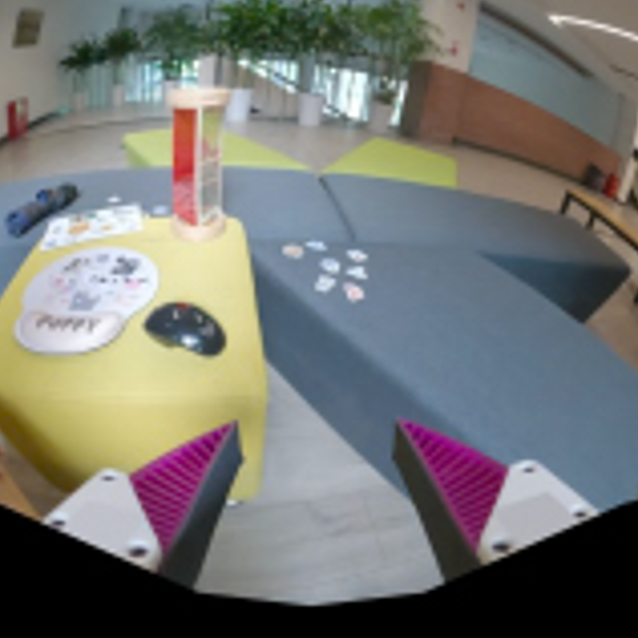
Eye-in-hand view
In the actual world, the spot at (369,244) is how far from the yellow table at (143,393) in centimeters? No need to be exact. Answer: 55 centimeters
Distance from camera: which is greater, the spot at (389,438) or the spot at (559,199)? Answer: the spot at (559,199)
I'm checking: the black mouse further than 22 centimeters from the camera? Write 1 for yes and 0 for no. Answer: 1
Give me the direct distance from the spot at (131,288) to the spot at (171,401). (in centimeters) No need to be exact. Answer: 19 centimeters
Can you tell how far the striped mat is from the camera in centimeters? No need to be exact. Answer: not found
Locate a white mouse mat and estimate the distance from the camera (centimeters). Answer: (86,296), 41 centimeters
